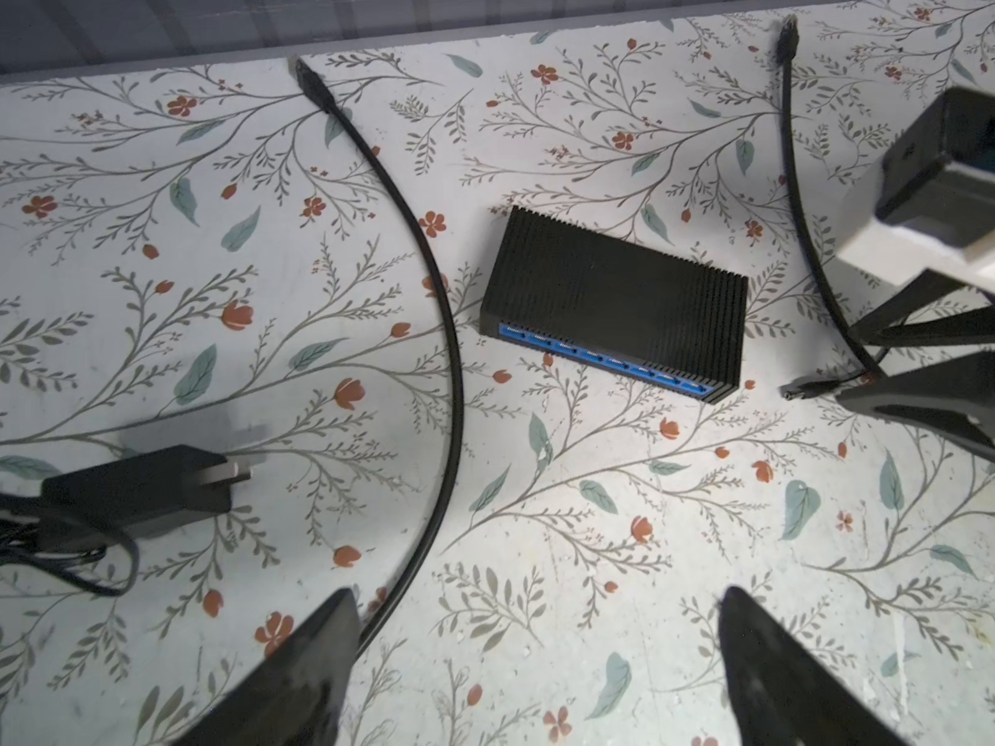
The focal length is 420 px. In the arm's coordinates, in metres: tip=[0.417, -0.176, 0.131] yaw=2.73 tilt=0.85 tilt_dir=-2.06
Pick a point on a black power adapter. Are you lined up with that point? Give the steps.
Black power adapter: at (141, 492)
Going straight down, the gripper lands at: (512, 581)
Error right in the image: about -0.149 m
Error up in the image: about 0.034 m
Image right, in the arm's axes = (cos(yaw), sin(yaw)) = (cos(2.73), sin(2.73)) = (-0.916, 0.400)
Image up, in the arm's axes = (-sin(yaw), cos(yaw)) = (-0.400, -0.916)
Move = error right * image right + error up * image up = -0.149 * (-0.916, 0.400) + 0.034 * (-0.400, -0.916) = (0.123, -0.091) m
Target = tip + move = (0.417, -0.176) + (0.123, -0.091) = (0.540, -0.267) m
Length of the move = sqrt(0.123^2 + (-0.091)^2) = 0.153 m
Lined up (within 0.02 m)? 0.153 >= 0.02, so no
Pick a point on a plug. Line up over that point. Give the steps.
Plug: at (804, 389)
Going straight down, the gripper lands at: (512, 581)
Error right in the image: about 0.168 m
Error up in the image: about 0.094 m
Image right, in the arm's axes = (cos(yaw), sin(yaw)) = (cos(2.73), sin(2.73)) = (-0.916, 0.400)
Image up, in the arm's axes = (-sin(yaw), cos(yaw)) = (-0.400, -0.916)
Move = error right * image right + error up * image up = 0.168 * (-0.916, 0.400) + 0.094 * (-0.400, -0.916) = (-0.191, -0.019) m
Target = tip + move = (0.417, -0.176) + (-0.191, -0.019) = (0.226, -0.195) m
Length of the move = sqrt((-0.191)^2 + (-0.019)^2) = 0.192 m
Lined up to begin with (within 0.02 m)? 0.192 >= 0.02, so no
